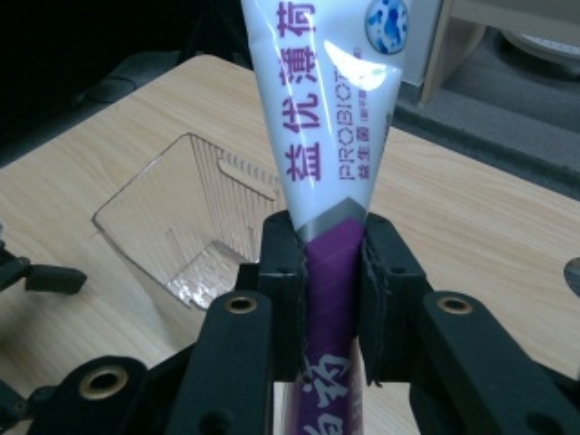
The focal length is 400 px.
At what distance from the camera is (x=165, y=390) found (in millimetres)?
63

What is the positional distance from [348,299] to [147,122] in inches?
17.94

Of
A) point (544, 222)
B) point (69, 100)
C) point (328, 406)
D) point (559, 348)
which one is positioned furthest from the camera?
point (69, 100)

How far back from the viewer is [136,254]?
28.7 cm

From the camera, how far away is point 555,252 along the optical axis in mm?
337

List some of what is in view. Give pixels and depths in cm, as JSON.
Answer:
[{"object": "white-and-purple tube", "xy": [323, 154], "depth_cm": 8.6}]

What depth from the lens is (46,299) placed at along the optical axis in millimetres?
329

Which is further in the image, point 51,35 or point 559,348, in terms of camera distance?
point 51,35

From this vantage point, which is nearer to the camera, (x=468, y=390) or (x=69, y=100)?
(x=468, y=390)

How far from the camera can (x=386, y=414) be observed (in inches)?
10.32

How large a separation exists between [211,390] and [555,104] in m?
1.761

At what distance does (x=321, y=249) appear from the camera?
8.8 centimetres

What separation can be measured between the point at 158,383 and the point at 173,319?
0.266 metres

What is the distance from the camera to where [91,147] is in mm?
455

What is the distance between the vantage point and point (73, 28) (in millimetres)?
1356

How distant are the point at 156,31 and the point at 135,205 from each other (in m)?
1.615

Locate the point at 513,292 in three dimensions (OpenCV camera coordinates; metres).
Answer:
(0.180, 0.060, 0.315)

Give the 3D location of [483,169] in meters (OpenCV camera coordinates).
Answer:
(0.200, -0.050, 0.407)
